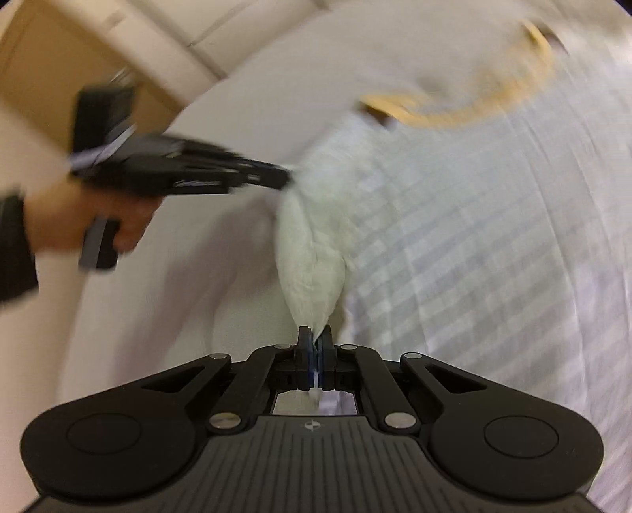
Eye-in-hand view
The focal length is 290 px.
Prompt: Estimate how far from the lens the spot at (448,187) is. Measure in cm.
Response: Somewhere near 15.8 cm.

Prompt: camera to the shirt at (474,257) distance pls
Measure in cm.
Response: It's roughly 13.1 cm from the lens.

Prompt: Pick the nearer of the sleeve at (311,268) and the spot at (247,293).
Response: The sleeve at (311,268) is the nearer one.

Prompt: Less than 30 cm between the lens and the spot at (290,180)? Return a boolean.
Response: true

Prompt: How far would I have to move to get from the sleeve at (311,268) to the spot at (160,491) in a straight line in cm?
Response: The distance is about 12.5 cm.

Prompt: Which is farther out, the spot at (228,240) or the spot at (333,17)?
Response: The farther one is the spot at (333,17).

